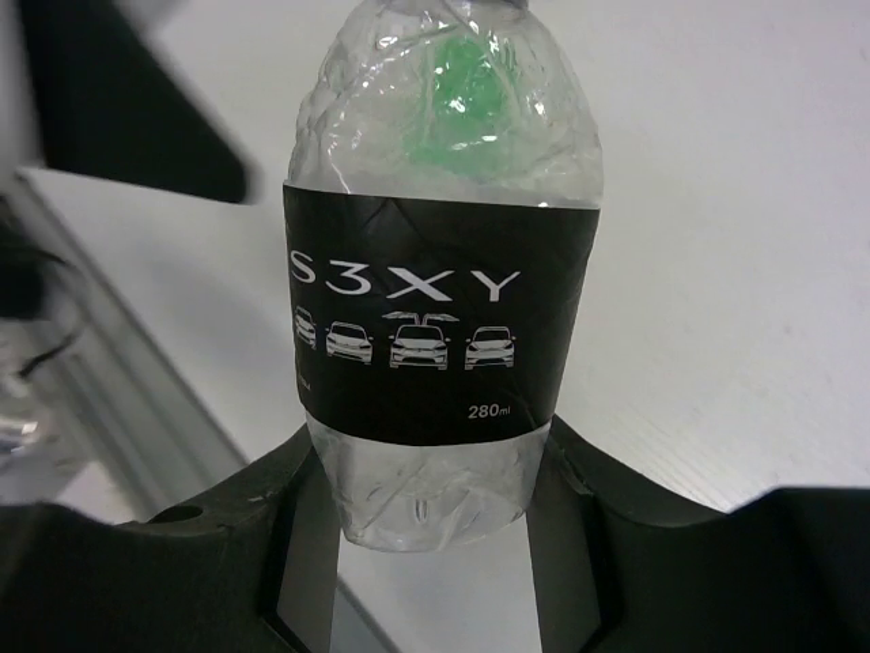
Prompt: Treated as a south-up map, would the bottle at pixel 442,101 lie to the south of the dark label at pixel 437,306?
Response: Yes

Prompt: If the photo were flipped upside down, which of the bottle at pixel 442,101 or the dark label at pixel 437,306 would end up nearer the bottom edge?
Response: The bottle

